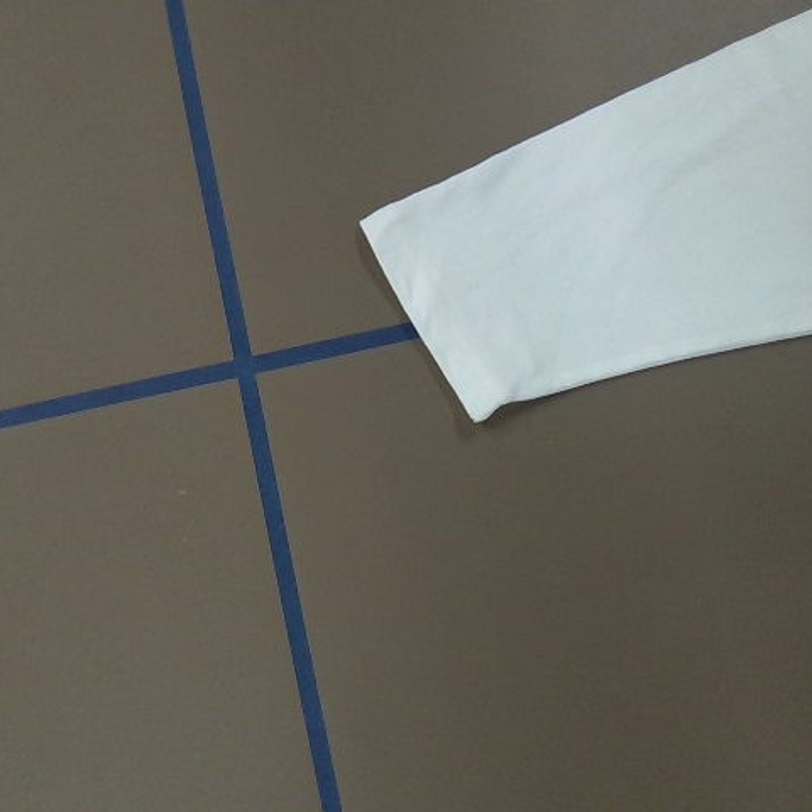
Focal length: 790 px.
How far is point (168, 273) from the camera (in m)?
0.44
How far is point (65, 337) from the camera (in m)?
0.44
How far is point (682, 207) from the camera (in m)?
0.43
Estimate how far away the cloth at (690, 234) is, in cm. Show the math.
Real size ≈ 15.4 cm
Edges: (627, 94), (740, 345)
Apparent size = √((740 - 627)² + (345 - 94)²) = 275 px
Distance from the camera = focal length · real size / apparent size = 790 · 15.4 / 275 = 44.2 cm
